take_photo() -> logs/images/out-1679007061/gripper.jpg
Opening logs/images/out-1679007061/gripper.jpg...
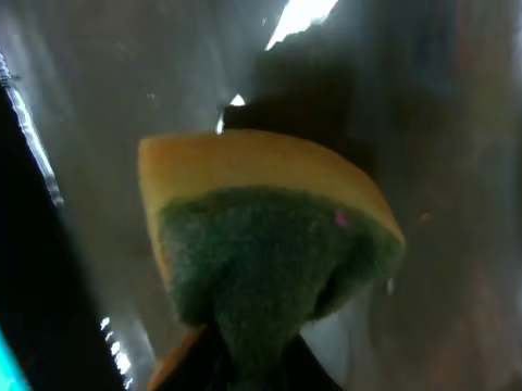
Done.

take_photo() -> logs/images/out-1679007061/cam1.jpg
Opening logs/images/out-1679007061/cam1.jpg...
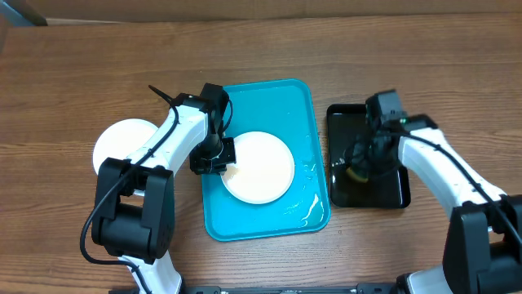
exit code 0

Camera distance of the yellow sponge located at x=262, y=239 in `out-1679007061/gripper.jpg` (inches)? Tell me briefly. About 2.9 inches from the camera.
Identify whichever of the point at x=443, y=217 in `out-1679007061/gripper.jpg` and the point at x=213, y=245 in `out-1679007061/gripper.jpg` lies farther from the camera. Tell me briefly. The point at x=443, y=217 in `out-1679007061/gripper.jpg`, I'd say.
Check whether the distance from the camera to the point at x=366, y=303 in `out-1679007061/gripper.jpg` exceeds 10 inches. no
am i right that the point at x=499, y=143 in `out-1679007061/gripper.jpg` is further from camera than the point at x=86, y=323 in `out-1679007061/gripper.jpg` no
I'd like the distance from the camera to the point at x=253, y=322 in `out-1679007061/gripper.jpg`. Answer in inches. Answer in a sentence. The point at x=253, y=322 in `out-1679007061/gripper.jpg` sits about 2.7 inches away.
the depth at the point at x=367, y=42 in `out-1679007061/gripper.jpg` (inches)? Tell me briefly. 4.2 inches, roughly.
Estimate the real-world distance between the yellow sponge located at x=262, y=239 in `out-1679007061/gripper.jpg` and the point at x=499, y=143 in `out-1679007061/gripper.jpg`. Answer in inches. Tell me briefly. 3.4 inches
